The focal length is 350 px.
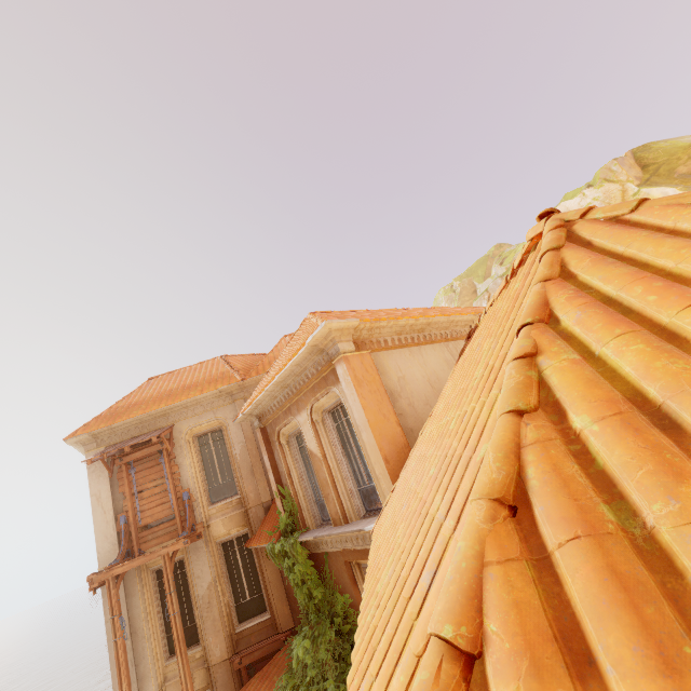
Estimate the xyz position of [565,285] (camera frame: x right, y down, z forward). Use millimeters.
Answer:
(1288, -351, 2025)

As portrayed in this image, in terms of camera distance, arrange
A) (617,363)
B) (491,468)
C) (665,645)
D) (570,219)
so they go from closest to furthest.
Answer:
(665,645), (491,468), (617,363), (570,219)

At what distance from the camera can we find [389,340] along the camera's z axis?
8.45 m

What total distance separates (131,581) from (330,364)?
10458 mm

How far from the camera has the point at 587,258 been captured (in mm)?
2100

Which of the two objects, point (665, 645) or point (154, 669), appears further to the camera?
point (154, 669)

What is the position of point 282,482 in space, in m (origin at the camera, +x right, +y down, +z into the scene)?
(-1.93, 4.17, 10.54)

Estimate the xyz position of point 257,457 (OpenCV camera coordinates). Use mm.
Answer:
(-3249, 4126, 12758)

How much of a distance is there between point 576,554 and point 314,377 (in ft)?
24.8

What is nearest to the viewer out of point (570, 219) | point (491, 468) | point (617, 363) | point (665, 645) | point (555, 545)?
point (665, 645)

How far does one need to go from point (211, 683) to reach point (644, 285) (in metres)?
15.0

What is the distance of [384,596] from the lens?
7.23ft

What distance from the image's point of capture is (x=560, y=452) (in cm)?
121

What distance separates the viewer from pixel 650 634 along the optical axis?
0.75m

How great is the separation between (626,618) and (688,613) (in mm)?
132

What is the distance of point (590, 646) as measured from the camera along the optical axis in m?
0.82

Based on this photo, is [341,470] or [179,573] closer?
[341,470]

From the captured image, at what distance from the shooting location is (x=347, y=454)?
8555 mm

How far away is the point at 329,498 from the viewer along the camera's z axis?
8.53m

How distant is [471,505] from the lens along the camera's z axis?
4.12 feet

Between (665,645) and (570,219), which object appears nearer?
(665,645)

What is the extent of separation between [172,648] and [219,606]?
1.97 metres

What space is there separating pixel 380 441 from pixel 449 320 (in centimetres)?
446
